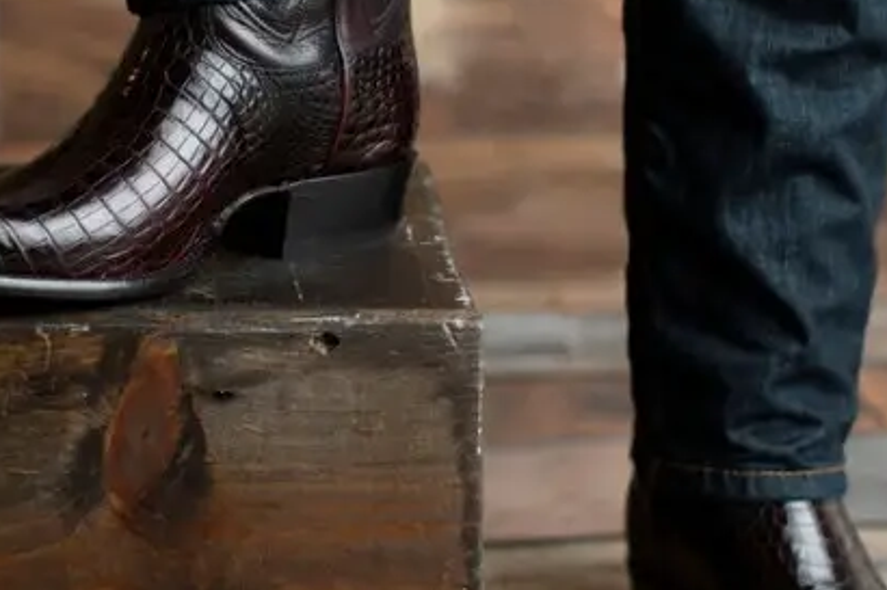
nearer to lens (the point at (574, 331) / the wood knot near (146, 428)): the wood knot near (146, 428)
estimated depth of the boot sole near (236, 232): 1.5 m
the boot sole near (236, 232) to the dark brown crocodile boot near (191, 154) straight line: 0.1 m
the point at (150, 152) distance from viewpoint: 1.4 m
